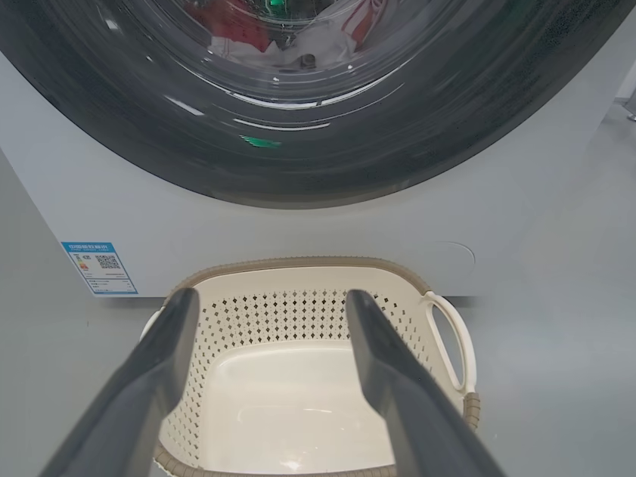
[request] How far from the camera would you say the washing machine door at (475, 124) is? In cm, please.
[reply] Depth: 29.6 centimetres.
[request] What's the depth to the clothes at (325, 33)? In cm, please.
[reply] I'd say 30.9 centimetres.
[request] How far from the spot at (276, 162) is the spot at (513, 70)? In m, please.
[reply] Roughly 0.181 metres.
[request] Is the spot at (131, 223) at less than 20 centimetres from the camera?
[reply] no
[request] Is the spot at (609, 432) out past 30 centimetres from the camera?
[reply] yes
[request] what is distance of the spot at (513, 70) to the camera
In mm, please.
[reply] It's about 272 millimetres away.
